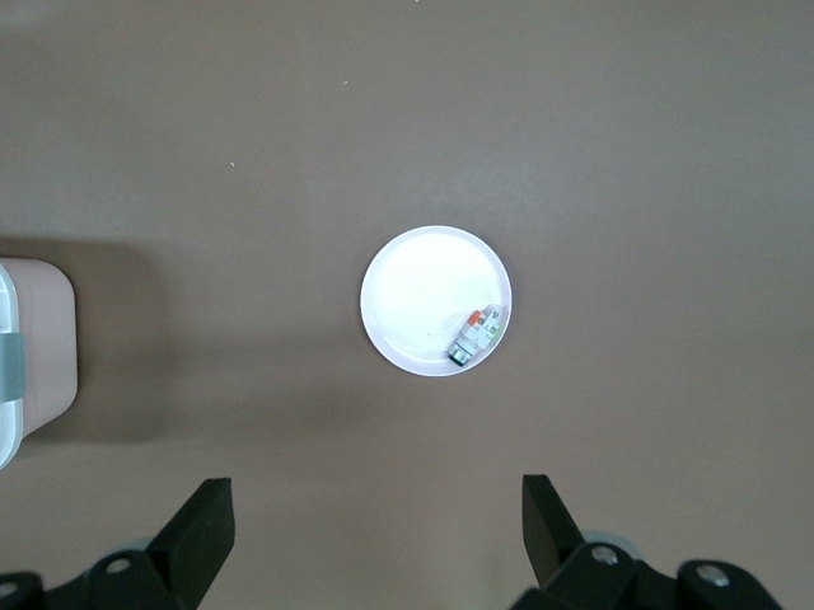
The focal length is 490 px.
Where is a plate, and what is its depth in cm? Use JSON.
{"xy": [436, 273], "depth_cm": 61.1}
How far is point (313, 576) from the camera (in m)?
0.652
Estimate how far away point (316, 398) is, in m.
0.626
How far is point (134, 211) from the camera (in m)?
0.596
